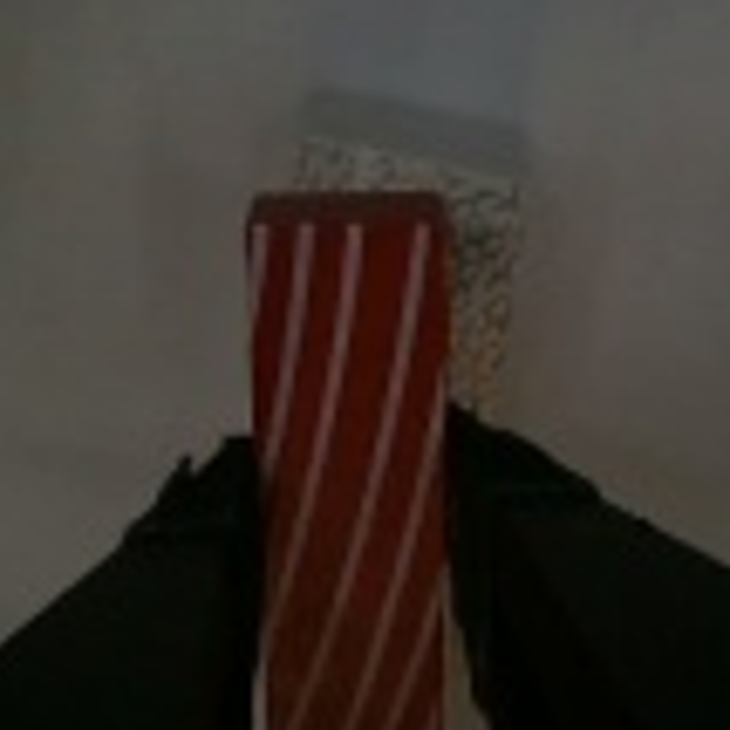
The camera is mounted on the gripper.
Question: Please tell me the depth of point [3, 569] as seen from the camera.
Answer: ~24.2 cm

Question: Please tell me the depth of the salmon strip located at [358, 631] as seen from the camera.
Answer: ~15.0 cm

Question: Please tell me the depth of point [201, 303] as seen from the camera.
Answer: ~21.2 cm

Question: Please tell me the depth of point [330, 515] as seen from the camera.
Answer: ~14.5 cm

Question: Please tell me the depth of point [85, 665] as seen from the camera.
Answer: ~8.7 cm

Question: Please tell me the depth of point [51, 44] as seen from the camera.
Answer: ~20.0 cm

